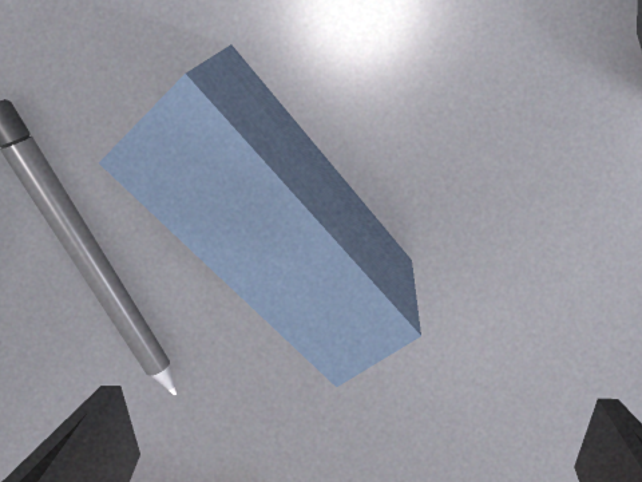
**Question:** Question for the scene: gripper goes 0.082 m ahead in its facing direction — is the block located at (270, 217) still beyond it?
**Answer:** nope

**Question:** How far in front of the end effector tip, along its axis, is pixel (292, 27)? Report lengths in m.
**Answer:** 0.097

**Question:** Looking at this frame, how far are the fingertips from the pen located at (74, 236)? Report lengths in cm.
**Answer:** 12.7

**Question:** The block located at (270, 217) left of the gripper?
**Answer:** yep

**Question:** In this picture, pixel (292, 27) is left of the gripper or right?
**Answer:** left

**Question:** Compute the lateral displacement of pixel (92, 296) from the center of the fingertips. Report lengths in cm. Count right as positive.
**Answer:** -9.5

